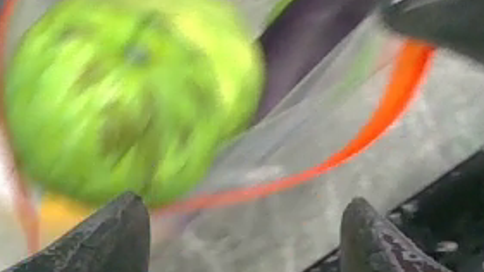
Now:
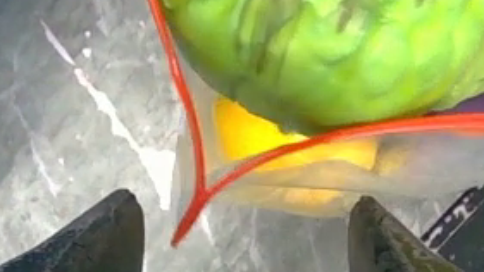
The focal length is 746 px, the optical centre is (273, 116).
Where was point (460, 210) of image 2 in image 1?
out of view
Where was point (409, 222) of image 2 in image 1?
out of view
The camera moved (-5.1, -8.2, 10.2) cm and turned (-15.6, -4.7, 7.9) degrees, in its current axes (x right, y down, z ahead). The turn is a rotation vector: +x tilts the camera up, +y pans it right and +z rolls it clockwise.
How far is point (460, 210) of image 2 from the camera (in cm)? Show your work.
Same point in image 1: out of view, so can't triangulate
Depth ≈ 44.3 cm
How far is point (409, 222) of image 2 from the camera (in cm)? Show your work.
Same point in image 1: out of view, so can't triangulate
Depth ≈ 42.7 cm
